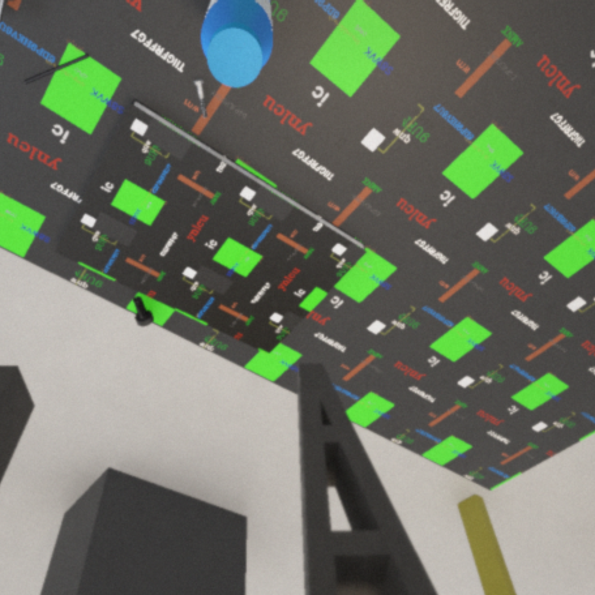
Looking at this frame, how far are the fingertips from the book?
A) 60.1 centimeters B) 40.7 centimeters C) 88.9 centimeters
B)
How far should I advance the hand so its fingertips are level with the bolt at (201, 95)?
A) 36.8 centimeters B) 12.2 centimeters C) 21.2 centimeters
A)
Is the driver bit on the left or right of the gripper as seen in the photo?
A) left B) right
A)
how far forward must the claw go to be level with the driver bit
A) 72.5 centimeters B) 36.7 centimeters
B)
Left/right offset of the bottle with respect to the end effector? Use cm.
right by 0.1 centimeters
